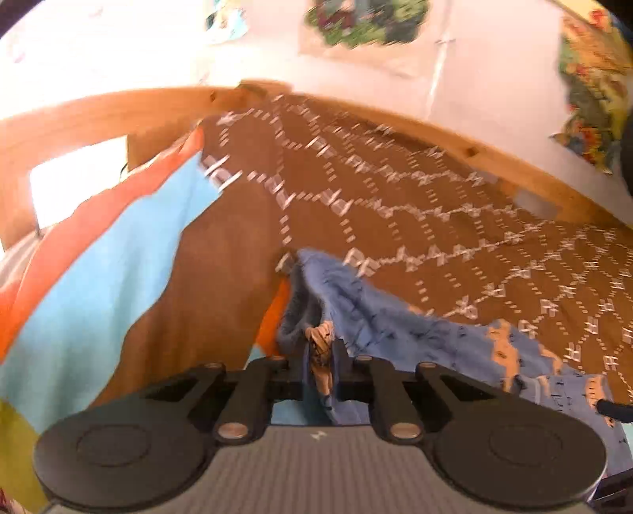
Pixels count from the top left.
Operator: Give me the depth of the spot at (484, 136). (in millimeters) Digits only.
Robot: 507
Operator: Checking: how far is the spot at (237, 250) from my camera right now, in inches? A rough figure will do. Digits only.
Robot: 8
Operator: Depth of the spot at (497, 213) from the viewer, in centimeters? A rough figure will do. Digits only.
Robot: 46
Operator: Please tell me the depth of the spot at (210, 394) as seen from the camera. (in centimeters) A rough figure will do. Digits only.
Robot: 7
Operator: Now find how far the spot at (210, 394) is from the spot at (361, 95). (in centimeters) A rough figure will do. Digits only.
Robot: 62
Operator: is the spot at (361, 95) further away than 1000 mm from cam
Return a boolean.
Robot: False
